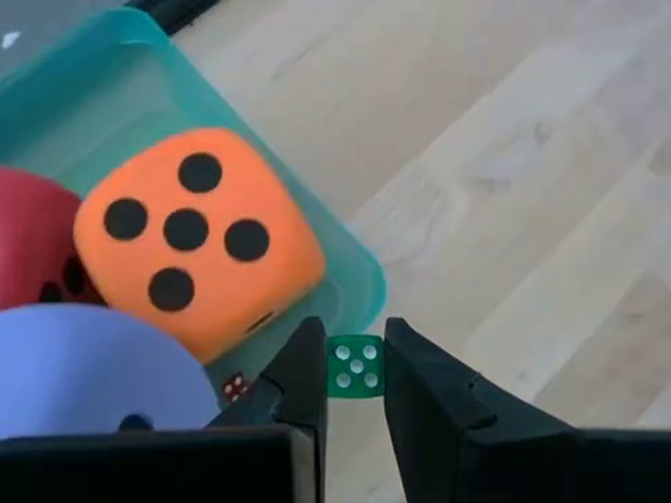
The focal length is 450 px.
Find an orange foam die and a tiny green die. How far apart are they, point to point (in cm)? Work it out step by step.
Orange foam die: pixel (199, 239), depth ≈ 16.7 cm
Tiny green die: pixel (354, 366), depth ≈ 10.2 cm
Offset in the image plane ≈ 6.0 cm
Depth offset = 16.7 - 10.2 = 6.5 cm
Straight-line distance = √(offset in the image plane² + depth offset²) = √(6.0² + 6.5²) = 8.8 cm
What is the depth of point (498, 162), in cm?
27.1
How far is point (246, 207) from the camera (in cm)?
17.1
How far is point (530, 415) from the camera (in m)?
0.06
